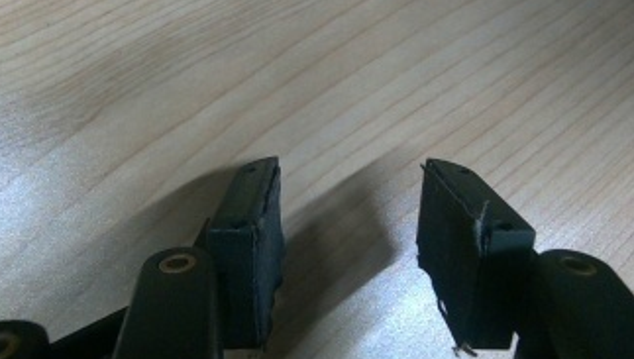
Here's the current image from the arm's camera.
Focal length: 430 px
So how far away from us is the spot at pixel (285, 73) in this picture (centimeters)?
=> 12.0
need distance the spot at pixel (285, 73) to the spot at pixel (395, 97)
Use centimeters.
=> 3.3
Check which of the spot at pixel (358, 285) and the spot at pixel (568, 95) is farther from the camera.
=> spot at pixel (568, 95)
